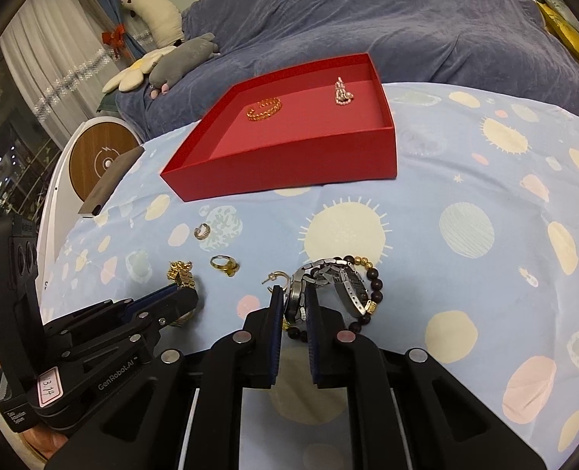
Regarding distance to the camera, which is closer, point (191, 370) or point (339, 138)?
point (191, 370)

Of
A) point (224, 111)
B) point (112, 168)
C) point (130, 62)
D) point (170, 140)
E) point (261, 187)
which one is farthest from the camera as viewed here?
point (130, 62)

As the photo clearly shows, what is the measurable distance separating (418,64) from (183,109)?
94.2cm

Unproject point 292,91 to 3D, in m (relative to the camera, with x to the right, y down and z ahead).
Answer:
(0.004, -0.241, 0.345)

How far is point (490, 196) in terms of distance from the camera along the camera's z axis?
13.9cm

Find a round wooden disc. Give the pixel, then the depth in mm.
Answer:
(101,161), 841 mm

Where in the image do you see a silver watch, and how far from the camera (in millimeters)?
(299, 299), 125 millimeters

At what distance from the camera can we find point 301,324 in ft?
0.46

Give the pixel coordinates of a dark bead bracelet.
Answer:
(374, 280)

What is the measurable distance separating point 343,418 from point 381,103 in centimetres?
29.1

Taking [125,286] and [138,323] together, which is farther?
[125,286]

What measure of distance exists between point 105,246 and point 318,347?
37.7 cm

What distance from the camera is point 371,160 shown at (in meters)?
0.17

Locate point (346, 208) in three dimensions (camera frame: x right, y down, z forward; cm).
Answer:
(4.6, -2.1, 18.3)

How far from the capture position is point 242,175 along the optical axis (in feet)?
0.69

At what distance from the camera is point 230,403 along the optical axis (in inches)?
1.92

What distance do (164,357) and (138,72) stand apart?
4.798 feet

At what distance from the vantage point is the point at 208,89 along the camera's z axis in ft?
2.56

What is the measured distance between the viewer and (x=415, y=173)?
0.18 m

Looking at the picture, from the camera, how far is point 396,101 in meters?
0.24
